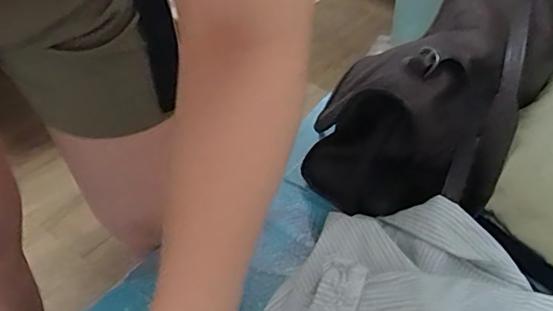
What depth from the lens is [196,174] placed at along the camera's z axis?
277 mm

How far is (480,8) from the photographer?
516mm

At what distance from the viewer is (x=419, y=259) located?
451 mm

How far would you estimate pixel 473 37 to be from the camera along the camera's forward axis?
0.474m

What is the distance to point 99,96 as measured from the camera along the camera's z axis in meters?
0.491

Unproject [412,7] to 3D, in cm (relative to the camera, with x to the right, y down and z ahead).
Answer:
(21.0, -22.6, 75.9)

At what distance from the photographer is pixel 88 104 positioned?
0.496 meters

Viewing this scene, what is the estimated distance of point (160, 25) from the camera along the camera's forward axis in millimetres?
489

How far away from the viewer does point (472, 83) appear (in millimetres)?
432

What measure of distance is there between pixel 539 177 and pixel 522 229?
6.7 cm

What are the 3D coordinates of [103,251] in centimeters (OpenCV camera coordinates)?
(-33.8, 19.0, 110.5)

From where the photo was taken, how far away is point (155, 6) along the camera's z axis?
47.9 centimetres

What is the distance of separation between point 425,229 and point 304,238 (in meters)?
0.169

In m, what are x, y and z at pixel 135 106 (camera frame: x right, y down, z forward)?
(-0.127, -0.047, 0.500)
